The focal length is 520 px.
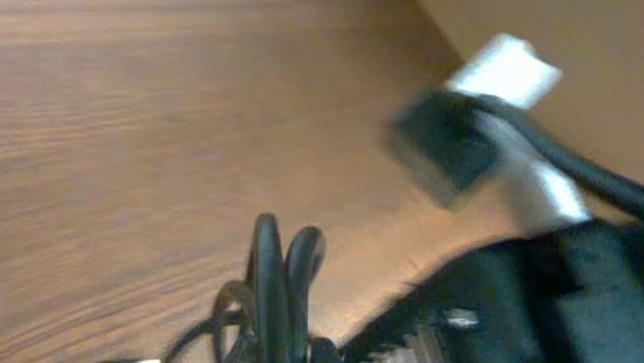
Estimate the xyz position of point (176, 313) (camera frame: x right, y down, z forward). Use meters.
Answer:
(-0.114, 0.103, 0.395)

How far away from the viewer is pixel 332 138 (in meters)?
0.62

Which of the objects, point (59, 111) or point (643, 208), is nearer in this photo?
point (643, 208)

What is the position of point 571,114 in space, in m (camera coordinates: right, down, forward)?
(0.412, -0.110, 0.872)

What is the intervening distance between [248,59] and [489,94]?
451 millimetres

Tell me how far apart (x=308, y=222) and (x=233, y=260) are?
10.2 cm

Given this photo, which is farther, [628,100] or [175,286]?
[628,100]

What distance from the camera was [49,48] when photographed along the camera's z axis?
1.472 ft

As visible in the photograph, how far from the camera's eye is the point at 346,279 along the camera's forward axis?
517 millimetres

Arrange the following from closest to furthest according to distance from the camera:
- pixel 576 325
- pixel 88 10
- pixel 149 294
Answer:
pixel 576 325 < pixel 149 294 < pixel 88 10

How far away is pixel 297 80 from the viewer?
0.64m

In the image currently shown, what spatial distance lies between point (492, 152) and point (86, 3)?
46.4cm

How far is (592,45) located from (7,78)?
811 millimetres

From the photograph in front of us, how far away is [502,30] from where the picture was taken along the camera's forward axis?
0.91 m

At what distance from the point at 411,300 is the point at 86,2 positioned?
1.566 feet

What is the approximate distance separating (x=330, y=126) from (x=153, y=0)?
0.25 metres

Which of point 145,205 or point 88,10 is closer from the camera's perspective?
point 145,205

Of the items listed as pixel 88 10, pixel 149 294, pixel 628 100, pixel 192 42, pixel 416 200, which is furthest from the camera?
pixel 628 100

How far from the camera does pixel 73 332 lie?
0.34m

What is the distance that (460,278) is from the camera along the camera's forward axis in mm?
165

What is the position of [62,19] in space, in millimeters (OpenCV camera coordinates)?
(-246, -153, 473)

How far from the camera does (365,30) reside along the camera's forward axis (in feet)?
2.63

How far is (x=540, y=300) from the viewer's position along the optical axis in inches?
6.22
